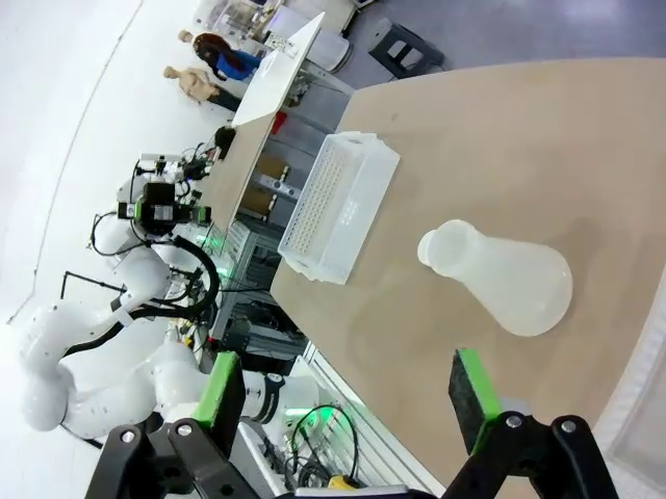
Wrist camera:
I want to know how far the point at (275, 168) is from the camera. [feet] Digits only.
12.4
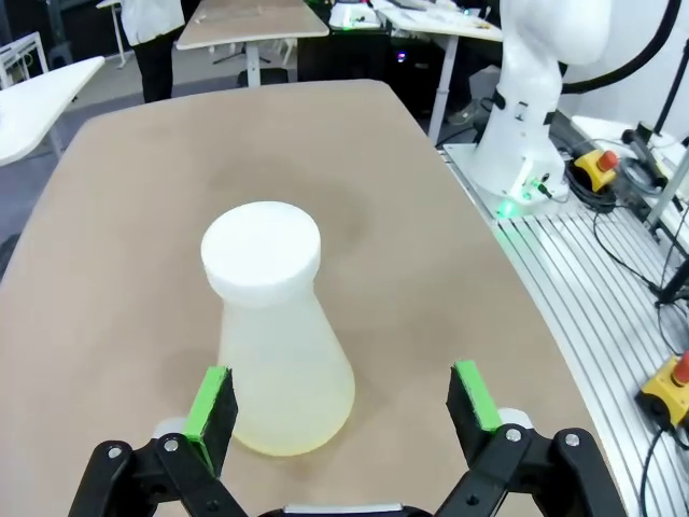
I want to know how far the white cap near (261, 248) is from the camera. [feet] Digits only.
0.5
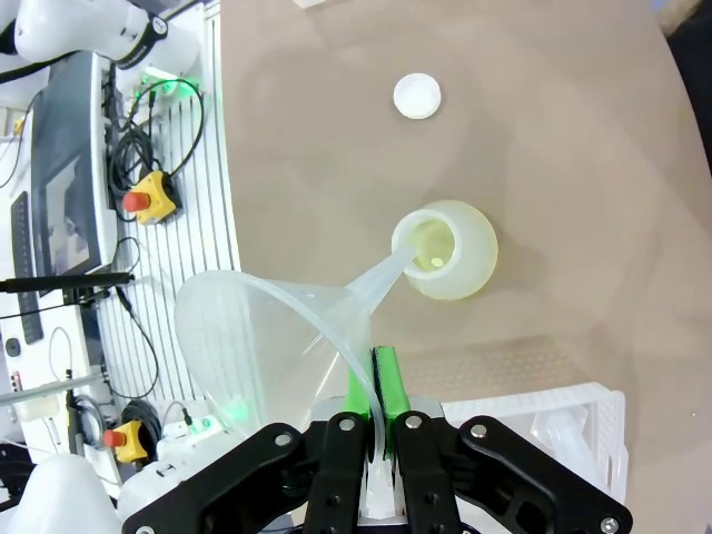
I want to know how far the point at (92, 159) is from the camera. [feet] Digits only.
2.4
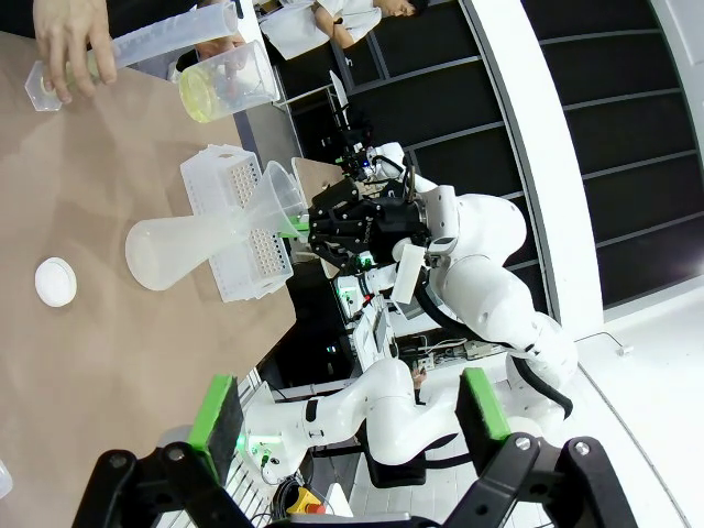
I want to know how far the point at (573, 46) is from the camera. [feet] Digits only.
11.7
